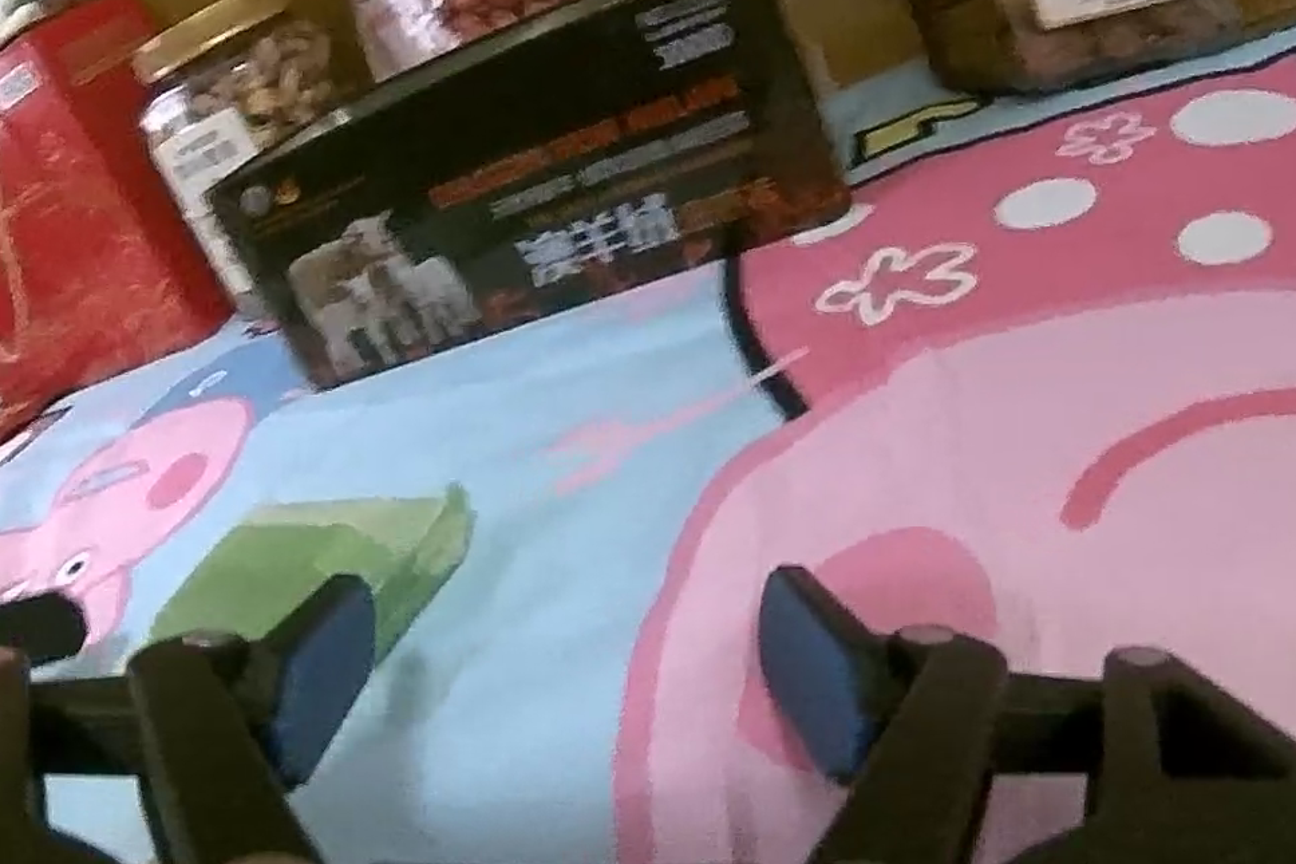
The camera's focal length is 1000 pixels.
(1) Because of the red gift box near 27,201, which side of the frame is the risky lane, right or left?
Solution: Left.
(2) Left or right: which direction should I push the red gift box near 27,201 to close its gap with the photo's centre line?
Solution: Right.
